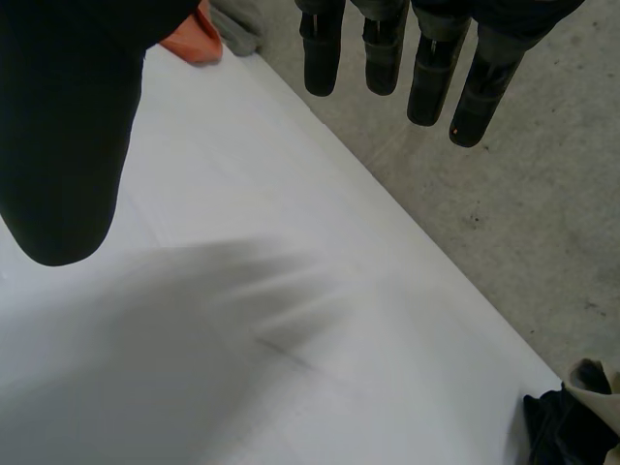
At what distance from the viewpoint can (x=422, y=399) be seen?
27.6 centimetres

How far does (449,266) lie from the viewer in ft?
2.027

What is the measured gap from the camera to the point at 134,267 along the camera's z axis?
0.191 meters

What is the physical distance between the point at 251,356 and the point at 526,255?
0.549m

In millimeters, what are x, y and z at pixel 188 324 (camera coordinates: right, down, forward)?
(-59, 47, 188)

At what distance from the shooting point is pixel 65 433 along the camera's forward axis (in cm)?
12.4

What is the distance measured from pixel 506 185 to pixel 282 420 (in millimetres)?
562

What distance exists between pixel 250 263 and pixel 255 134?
224 mm

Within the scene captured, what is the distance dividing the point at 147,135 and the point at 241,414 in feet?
0.695

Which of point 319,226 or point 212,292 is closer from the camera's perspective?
point 212,292

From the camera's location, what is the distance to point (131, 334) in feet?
0.539

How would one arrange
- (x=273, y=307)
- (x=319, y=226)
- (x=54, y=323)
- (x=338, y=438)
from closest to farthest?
(x=54, y=323) → (x=338, y=438) → (x=273, y=307) → (x=319, y=226)

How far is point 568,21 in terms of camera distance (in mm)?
556

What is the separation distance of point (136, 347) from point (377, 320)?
204 millimetres

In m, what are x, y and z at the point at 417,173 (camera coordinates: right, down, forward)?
(0.197, -0.099, 0.681)

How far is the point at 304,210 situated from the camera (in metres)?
0.377

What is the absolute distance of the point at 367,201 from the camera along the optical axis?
0.558 metres

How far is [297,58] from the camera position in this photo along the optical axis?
31.25 inches

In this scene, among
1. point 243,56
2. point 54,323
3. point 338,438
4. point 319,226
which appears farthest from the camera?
point 243,56

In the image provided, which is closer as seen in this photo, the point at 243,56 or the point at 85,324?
the point at 85,324

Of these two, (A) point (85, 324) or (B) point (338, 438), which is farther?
(B) point (338, 438)

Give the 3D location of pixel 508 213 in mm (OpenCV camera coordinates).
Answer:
(323, -25, 608)

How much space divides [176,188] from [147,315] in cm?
11.1
